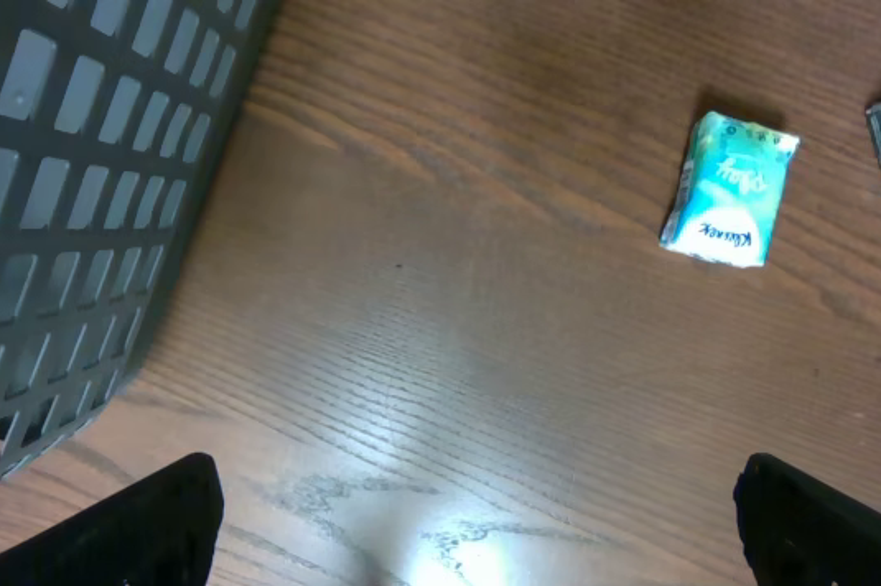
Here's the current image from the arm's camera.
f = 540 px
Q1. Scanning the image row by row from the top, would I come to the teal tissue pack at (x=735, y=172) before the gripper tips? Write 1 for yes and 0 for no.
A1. 1.

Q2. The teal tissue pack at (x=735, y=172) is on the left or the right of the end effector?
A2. It's right for the teal tissue pack at (x=735, y=172).

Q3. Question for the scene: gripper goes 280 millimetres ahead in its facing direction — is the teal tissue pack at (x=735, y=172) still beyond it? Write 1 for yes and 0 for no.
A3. 0

